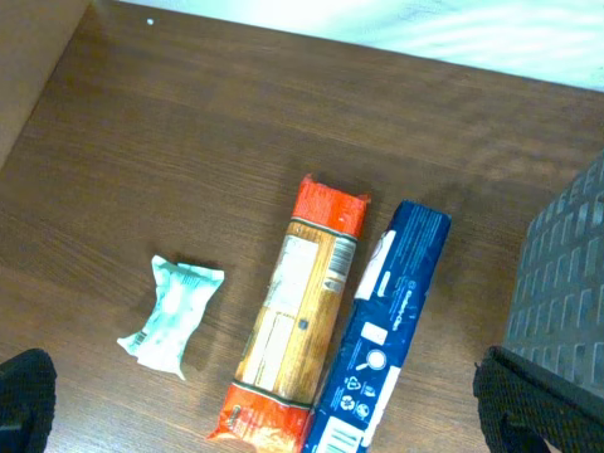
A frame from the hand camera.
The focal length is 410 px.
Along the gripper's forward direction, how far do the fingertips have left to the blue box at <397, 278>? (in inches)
10.2 inches.
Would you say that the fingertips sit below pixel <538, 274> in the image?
Yes.
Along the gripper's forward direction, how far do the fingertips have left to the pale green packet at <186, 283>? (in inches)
12.0 inches.
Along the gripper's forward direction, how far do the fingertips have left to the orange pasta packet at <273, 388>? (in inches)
8.8 inches.
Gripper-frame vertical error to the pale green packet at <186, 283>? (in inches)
Down 7.1 inches.
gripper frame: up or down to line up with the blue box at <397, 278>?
Down.
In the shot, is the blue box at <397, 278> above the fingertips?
Yes.
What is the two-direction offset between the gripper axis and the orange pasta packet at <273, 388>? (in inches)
Left 0.3 inches, down 9.9 inches.
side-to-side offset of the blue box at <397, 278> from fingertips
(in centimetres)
Right 11.0 centimetres.
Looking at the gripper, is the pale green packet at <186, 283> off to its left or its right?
Left.
